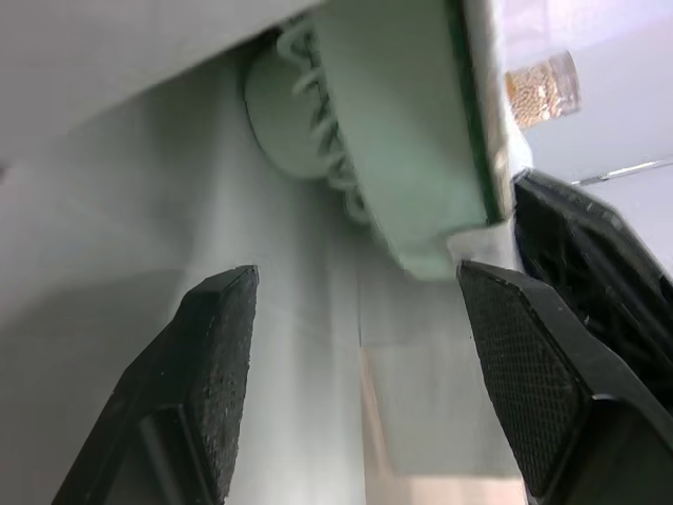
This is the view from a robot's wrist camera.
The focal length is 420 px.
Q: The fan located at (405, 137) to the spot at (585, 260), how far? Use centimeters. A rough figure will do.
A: 8 centimeters.
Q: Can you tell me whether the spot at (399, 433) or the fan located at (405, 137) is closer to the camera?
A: The fan located at (405, 137).
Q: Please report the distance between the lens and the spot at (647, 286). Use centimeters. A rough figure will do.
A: 12 centimeters.
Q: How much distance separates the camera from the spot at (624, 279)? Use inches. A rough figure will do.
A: 5 inches.
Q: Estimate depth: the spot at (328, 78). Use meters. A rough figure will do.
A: 0.08 meters.
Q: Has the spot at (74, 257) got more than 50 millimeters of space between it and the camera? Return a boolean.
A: True
